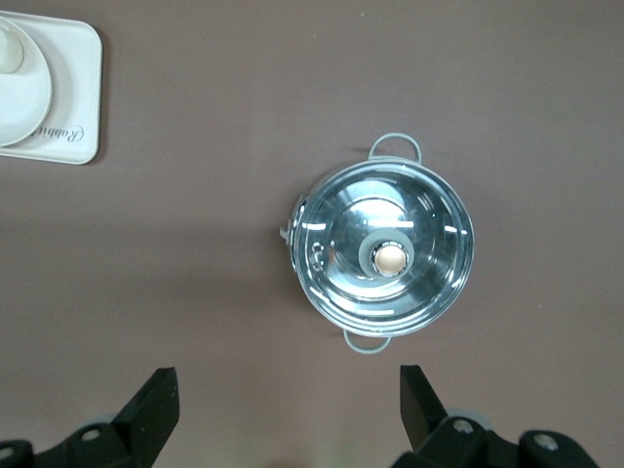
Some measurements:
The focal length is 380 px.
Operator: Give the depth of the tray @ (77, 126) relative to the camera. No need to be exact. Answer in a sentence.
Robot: Its depth is about 617 mm.
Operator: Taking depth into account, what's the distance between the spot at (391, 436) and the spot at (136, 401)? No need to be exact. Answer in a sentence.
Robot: I get 671 mm.
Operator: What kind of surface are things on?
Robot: A plain, brownish-grey surface
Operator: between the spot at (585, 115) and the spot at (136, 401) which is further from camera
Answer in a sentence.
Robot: My answer is the spot at (585, 115).
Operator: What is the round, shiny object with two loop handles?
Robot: A pot with a glass lid
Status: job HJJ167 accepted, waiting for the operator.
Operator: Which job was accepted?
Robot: HJJ167
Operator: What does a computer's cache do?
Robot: It keeps frequently used data close at hand so it can be reached faster.
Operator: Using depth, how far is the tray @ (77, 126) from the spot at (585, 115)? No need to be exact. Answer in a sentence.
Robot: They're about 826 mm apart.
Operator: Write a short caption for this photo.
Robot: Overhead view from a robot gripper
